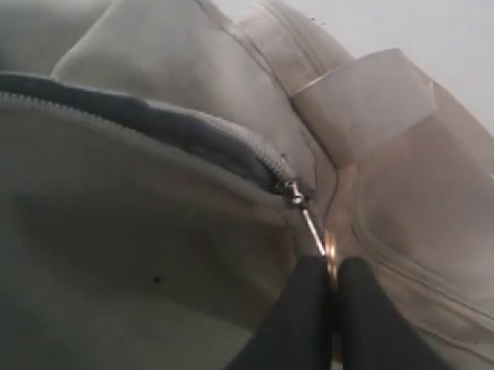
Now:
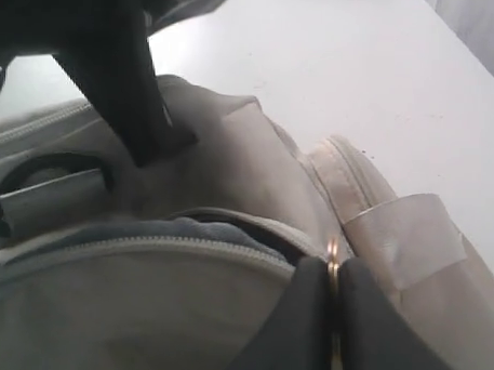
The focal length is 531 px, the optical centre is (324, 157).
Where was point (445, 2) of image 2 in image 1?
out of view
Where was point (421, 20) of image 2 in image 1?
out of view
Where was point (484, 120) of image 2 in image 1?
out of view
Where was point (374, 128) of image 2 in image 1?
out of view
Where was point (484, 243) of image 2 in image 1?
[457, 92]
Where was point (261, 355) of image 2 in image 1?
on the gripper
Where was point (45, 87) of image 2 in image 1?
out of view
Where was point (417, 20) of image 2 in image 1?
out of view
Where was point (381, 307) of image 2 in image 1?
on the gripper
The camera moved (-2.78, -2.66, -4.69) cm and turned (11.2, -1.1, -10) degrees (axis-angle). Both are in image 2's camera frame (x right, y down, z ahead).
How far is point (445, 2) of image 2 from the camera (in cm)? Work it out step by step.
Match in image 1: out of view, so can't triangulate
Depth by eye ≈ 93.2 cm
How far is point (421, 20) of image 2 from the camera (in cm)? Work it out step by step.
Match in image 1: out of view, so can't triangulate
Depth by eye ≈ 78.4 cm
